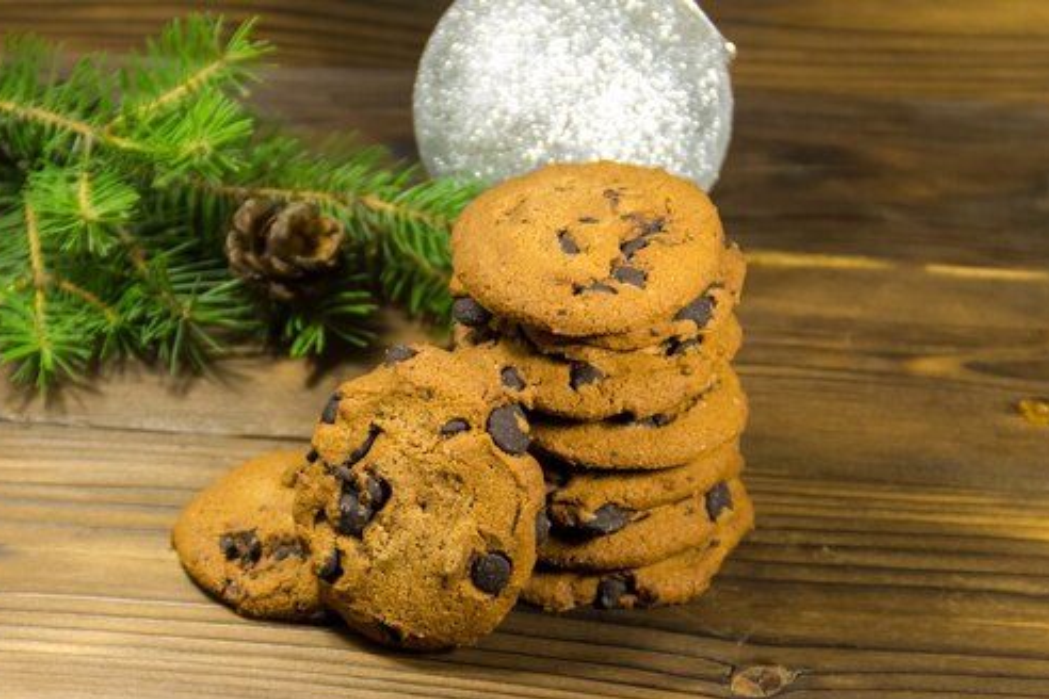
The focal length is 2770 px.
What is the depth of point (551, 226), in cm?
62.1
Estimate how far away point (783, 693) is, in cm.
61.7
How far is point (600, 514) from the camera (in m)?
0.621
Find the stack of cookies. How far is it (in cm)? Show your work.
Position in the image: (615, 371)
Edge pixels: (572, 167), (662, 602)
Apparent span = √((662 - 572)² + (602 - 167)²) = 444 px
Actual span ≈ 9.9 cm
Depth = focal length · actual span / apparent span = 2770 · 9.9 / 444 = 61.8 cm
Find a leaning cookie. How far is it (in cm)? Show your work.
Position in the image: (421, 501)
Edge pixels: (421, 350), (423, 648)
Apparent span = √((423 - 421)² + (648 - 350)²) = 298 px
Actual span ≈ 6.5 cm
Depth = focal length · actual span / apparent span = 2770 · 6.5 / 298 = 60.4 cm
